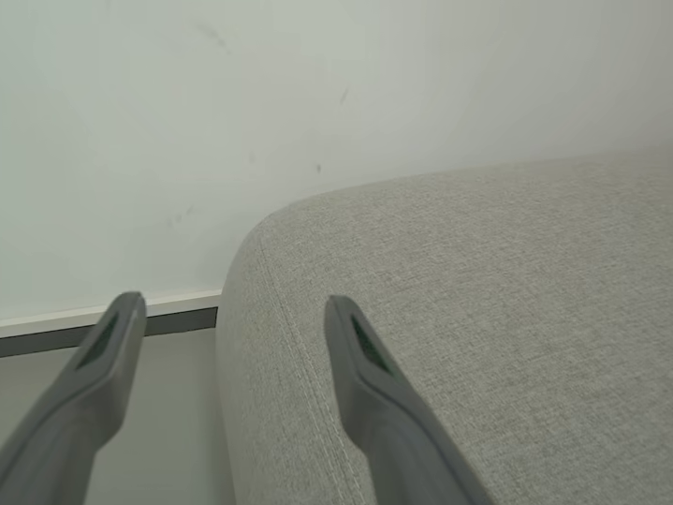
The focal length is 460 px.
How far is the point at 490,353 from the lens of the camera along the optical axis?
0.22 meters

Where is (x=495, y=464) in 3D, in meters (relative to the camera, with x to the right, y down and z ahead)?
(0.059, 0.080, 0.182)

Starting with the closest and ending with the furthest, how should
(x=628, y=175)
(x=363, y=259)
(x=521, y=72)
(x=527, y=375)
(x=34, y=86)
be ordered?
(x=527, y=375) < (x=363, y=259) < (x=628, y=175) < (x=34, y=86) < (x=521, y=72)

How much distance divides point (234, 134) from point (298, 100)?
8.7cm

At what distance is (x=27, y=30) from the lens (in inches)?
16.89

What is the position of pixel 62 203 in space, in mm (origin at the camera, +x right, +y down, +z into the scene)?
(-345, -64, 530)

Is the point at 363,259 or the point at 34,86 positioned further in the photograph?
the point at 34,86

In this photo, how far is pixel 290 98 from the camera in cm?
56.4

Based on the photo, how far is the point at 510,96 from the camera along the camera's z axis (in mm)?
661

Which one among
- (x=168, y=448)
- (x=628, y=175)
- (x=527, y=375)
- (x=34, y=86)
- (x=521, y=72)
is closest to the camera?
(x=527, y=375)

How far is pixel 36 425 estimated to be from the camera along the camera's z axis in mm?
63

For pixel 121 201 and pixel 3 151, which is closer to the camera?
pixel 3 151

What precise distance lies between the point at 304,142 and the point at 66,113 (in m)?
0.29

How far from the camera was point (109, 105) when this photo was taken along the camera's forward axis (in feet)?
1.62

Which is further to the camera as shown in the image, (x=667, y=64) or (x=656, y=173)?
(x=667, y=64)

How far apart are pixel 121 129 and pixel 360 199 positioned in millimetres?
327

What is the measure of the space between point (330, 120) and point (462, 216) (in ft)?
1.06

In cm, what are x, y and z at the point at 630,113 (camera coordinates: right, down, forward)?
(40.6, -19.3, 73.4)

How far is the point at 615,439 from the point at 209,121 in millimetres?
494

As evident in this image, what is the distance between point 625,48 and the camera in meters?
0.67

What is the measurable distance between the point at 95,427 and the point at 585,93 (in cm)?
75.9

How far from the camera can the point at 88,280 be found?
23.50 inches

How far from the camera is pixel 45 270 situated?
0.57 m
